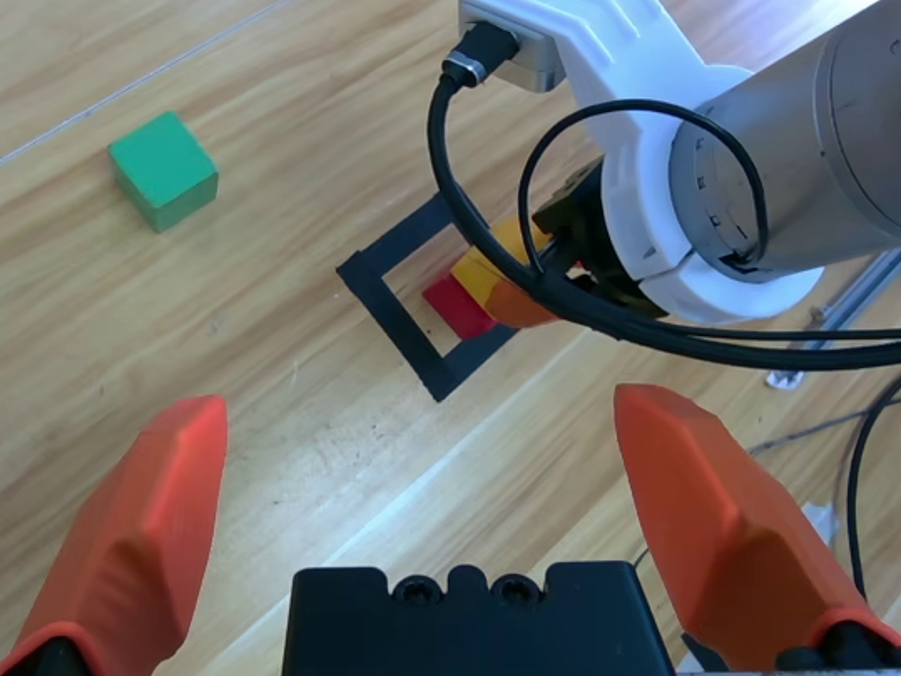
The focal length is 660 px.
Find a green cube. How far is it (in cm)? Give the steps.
Position in the image: (166, 171)
Endpoints: (138, 129), (191, 212)
Size in the image = √((191 − 138)² + (212 − 129)²) = 98 px
Real size ≈ 4.9 cm
Depth = focal length × real size ÷ size in the image = 660 × 4.9 ÷ 98 = 33.0 cm
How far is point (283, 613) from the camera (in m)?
0.368
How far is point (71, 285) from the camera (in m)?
0.357
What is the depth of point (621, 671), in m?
0.067
